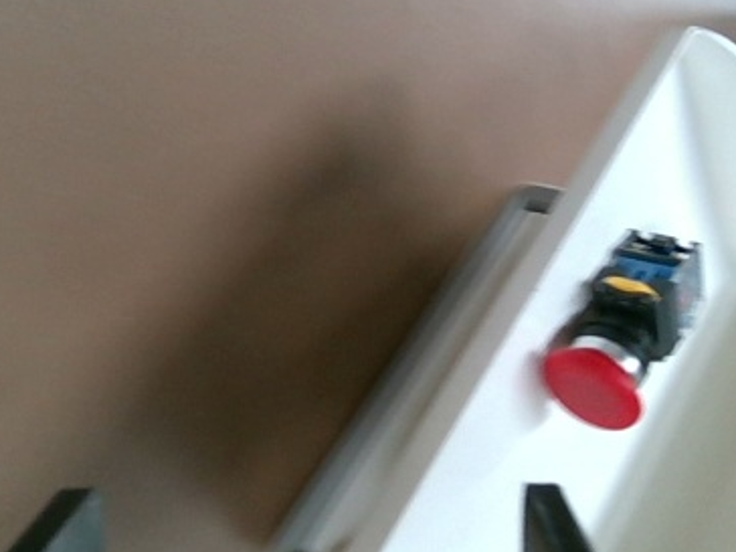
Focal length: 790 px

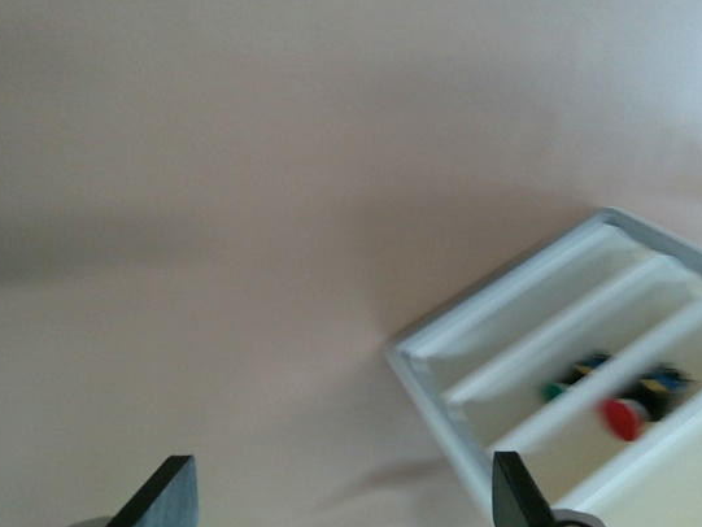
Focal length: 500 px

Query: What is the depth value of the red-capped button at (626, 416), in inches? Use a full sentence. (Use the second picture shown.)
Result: The camera depth at the red-capped button at (626, 416) is 15.7 inches.
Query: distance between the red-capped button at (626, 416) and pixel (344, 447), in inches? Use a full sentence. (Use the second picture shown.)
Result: The segment joining the red-capped button at (626, 416) and pixel (344, 447) has a length of 12.0 inches.
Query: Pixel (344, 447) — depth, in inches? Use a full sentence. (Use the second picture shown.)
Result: By my estimate, pixel (344, 447) is 22.6 inches from the camera.
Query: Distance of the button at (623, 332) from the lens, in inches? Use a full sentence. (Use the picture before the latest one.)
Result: The distance from the camera to the button at (623, 332) is 13.0 inches.
